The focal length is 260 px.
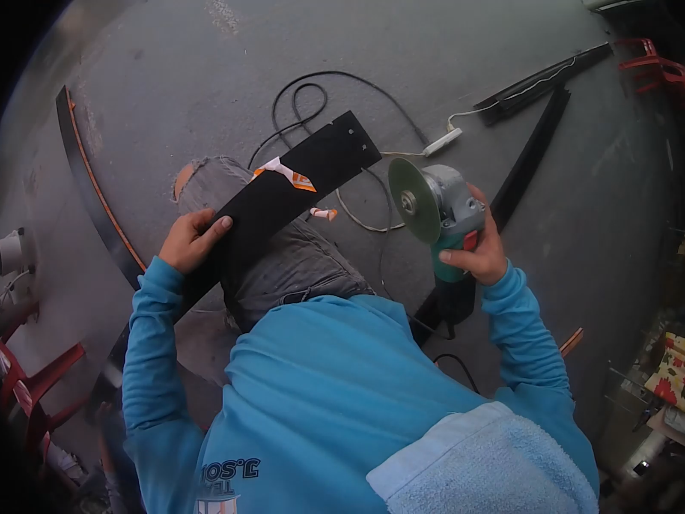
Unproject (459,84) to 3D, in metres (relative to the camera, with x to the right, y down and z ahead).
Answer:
(0.370, -0.590, 0.679)

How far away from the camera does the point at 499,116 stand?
0.72 metres

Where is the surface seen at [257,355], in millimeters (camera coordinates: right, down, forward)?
(-99, 110, 272)

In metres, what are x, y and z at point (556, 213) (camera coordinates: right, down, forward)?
(0.886, -0.193, 0.819)

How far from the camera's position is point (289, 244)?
0.41 meters

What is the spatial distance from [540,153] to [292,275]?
40.89 inches

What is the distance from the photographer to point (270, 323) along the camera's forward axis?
33.8 centimetres

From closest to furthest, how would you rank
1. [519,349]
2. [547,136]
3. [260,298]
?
[519,349] → [260,298] → [547,136]

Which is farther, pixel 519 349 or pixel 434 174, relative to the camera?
pixel 519 349

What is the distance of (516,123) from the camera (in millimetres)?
732

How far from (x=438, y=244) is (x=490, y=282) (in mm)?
85

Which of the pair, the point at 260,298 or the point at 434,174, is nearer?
the point at 434,174

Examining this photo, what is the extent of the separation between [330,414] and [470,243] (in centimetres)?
24.0

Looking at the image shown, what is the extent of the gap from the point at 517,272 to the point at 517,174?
715 mm

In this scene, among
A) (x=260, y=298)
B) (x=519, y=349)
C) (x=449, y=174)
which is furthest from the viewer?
(x=260, y=298)

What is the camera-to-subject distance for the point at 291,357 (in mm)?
248

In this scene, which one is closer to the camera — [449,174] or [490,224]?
[449,174]

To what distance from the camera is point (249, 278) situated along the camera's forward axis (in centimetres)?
40.0

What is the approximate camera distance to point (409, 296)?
80.6cm

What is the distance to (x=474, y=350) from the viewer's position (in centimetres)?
70.4

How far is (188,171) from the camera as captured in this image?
38.4 cm

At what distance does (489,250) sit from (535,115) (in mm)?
933

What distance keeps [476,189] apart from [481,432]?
273mm
